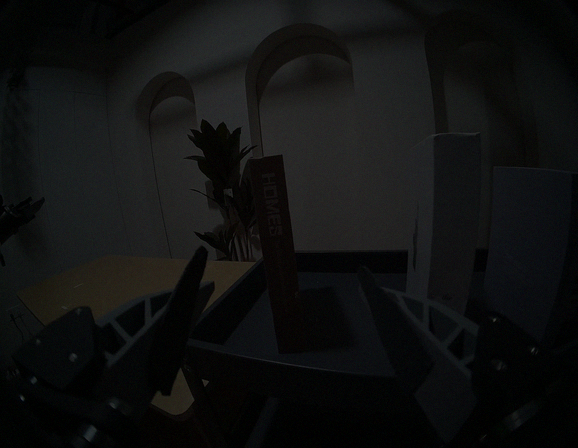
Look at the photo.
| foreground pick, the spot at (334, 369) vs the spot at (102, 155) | the spot at (334, 369) |
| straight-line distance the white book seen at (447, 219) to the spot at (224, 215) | 185.3 centimeters |
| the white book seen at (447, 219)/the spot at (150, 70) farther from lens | the spot at (150, 70) |
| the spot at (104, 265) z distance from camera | 101.0 centimeters |
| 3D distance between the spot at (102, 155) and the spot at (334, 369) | 282.5 centimeters |
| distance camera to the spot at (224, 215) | 189.2 centimeters |
